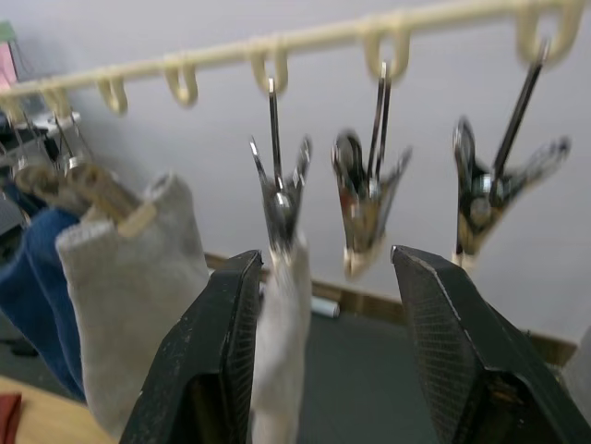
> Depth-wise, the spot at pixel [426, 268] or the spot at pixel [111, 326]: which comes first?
Closer: the spot at pixel [426, 268]
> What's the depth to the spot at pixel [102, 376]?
0.193 m from the camera.
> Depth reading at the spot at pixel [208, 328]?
About 0.067 m.
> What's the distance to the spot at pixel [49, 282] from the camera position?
That's 0.206 m.
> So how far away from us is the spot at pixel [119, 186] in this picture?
The spot at pixel [119, 186] sits about 0.196 m away.
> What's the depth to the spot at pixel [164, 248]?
It's about 0.210 m away.
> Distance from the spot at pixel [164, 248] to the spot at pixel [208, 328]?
roughly 0.155 m
